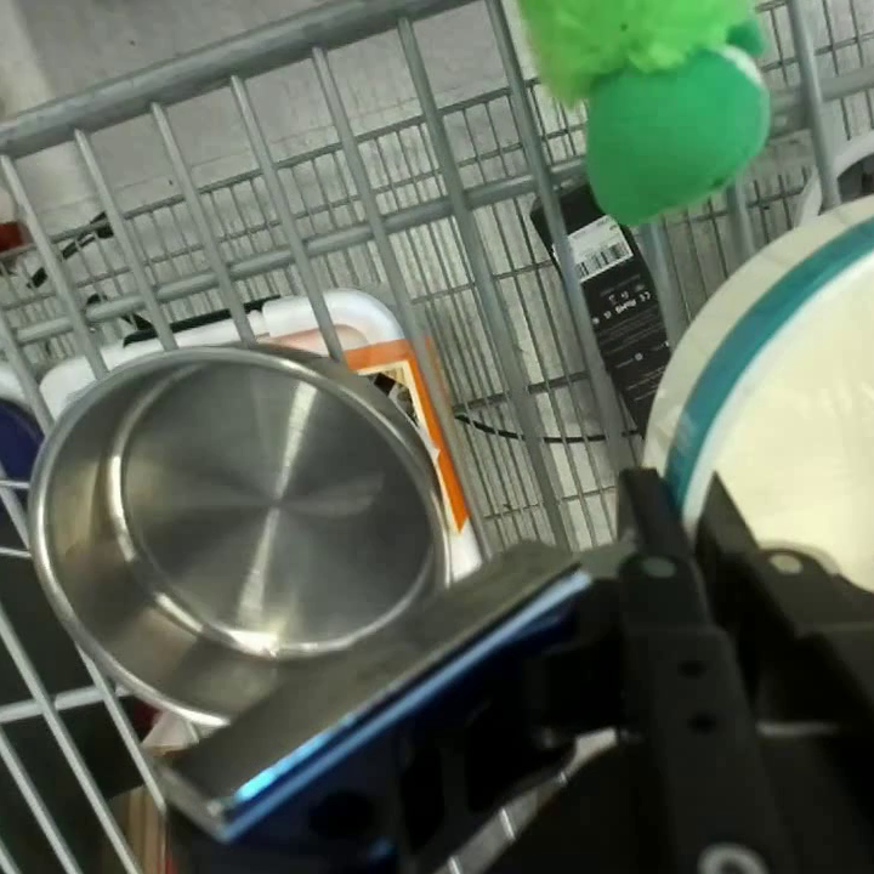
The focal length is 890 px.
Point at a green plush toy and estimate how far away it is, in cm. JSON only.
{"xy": [648, 58], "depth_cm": 18.0}
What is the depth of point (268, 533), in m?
0.24
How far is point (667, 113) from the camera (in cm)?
18.6
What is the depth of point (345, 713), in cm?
9.4
